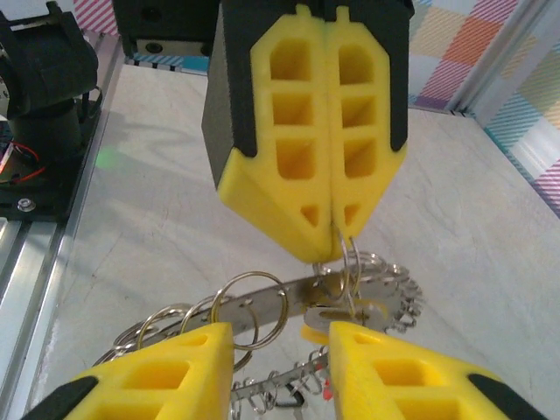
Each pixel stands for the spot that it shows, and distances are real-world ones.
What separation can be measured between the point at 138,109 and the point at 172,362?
473 millimetres

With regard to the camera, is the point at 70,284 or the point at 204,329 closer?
the point at 204,329

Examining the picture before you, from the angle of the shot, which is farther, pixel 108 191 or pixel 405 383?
pixel 108 191

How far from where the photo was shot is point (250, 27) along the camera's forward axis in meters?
0.079

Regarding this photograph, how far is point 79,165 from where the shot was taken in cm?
37.4

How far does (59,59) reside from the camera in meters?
0.292

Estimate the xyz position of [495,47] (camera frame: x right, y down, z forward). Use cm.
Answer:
(46.0, -34.2, 71.2)

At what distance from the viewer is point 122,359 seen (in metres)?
0.071

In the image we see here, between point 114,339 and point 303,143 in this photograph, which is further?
point 114,339

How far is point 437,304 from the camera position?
383mm

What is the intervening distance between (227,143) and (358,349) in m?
0.056

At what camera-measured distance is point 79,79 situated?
31.1 cm

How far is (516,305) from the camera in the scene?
1.352 feet

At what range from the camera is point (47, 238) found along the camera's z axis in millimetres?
321

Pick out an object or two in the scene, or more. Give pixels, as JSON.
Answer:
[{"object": "yellow tag", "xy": [312, 335]}, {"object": "silver band", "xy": [280, 296]}, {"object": "red tag", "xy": [325, 392]}]

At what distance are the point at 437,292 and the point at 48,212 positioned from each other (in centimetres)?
42.0

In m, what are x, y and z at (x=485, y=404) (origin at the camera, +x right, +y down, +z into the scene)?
(0.033, 0.031, 0.054)

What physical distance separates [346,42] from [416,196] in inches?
18.09
